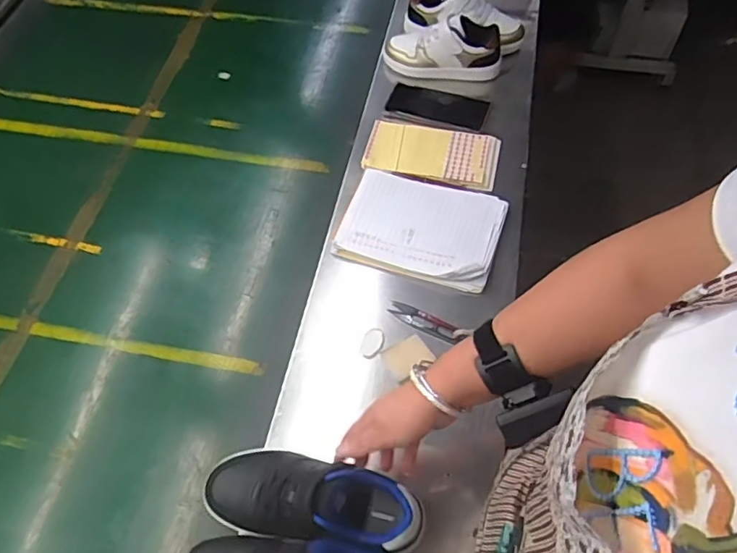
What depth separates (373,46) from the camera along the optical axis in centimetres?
104.6

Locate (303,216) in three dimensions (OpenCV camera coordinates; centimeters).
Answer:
(-9.9, -9.2, 87.2)

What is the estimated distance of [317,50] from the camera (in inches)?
42.03

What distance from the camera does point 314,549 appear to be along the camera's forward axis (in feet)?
1.657

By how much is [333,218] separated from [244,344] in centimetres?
23.5

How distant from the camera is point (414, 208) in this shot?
79.4cm

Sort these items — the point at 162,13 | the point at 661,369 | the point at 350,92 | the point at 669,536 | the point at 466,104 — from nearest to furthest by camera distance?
the point at 669,536
the point at 661,369
the point at 466,104
the point at 350,92
the point at 162,13

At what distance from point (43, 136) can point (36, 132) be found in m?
0.014

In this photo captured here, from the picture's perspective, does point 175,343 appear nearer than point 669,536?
No

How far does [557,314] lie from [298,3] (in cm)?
93.5

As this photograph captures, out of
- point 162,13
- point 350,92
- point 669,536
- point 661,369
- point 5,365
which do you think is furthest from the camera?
point 162,13

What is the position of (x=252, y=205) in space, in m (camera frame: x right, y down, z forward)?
(-0.174, -0.106, 0.862)

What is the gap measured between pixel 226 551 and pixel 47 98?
33.96 inches

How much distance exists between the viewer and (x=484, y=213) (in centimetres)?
78.8

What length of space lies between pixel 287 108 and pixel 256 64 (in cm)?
11.2

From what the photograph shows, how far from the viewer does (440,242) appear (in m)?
0.760

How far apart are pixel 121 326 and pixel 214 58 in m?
0.529

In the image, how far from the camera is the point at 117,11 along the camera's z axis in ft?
3.776

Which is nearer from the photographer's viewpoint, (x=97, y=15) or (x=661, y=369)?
(x=661, y=369)

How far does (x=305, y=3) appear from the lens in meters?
1.123

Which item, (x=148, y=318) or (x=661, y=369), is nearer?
(x=661, y=369)

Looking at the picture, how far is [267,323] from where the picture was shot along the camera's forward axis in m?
0.772

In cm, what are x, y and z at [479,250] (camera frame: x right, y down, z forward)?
(14.6, -3.5, 74.5)
